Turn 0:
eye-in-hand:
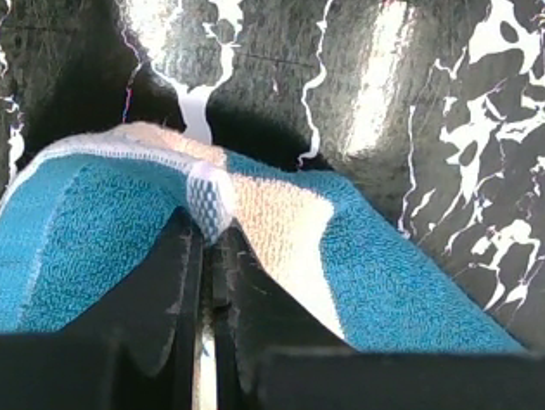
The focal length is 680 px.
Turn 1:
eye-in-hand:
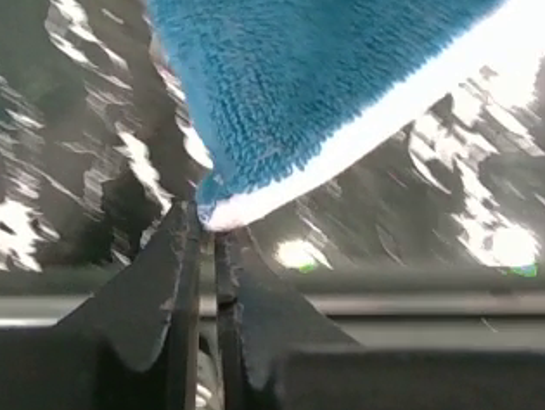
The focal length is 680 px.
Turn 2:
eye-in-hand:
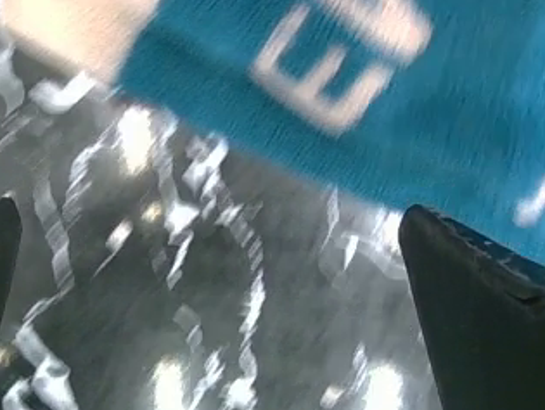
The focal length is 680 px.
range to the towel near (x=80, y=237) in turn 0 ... 15.9 cm
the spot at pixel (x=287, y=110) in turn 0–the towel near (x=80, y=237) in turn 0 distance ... 7.8 cm
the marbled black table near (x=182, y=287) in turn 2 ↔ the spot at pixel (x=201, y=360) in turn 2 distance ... 3.0 cm
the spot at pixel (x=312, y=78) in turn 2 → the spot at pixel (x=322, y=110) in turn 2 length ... 0.9 cm
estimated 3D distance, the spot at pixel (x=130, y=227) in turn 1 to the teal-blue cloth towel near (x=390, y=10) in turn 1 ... 25.0 cm
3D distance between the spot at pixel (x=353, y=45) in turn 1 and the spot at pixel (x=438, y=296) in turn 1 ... 24.2 cm
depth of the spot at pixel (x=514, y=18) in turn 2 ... 16.6 cm
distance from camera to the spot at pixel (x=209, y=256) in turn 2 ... 21.3 cm
